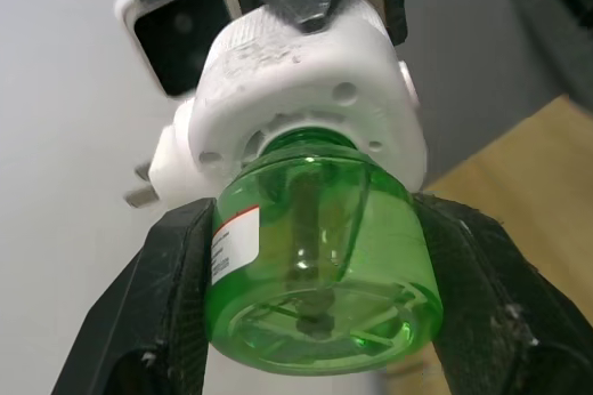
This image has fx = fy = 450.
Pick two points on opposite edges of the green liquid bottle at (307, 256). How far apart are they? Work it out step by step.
Physical size ≈ 3.7 cm
Edge pixels: (211, 256), (429, 256)
Apparent size = 429 - 211 = 218 px
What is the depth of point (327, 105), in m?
0.097
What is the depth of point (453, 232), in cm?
7.5
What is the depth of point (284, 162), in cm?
8.0
